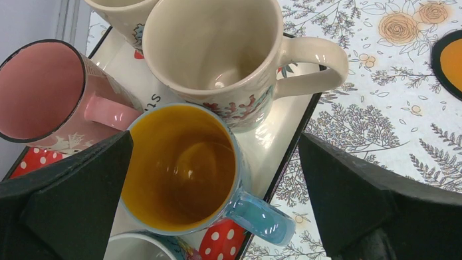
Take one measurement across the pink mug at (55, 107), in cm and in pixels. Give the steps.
Real size ~ 7.6 cm
Edges: (27, 144), (92, 62)
Size in pixels = sqrt((92 - 27)**2 + (144 - 62)**2) = 105 px
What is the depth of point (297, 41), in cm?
18.5
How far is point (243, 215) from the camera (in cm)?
17.5
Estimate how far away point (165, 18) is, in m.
0.20
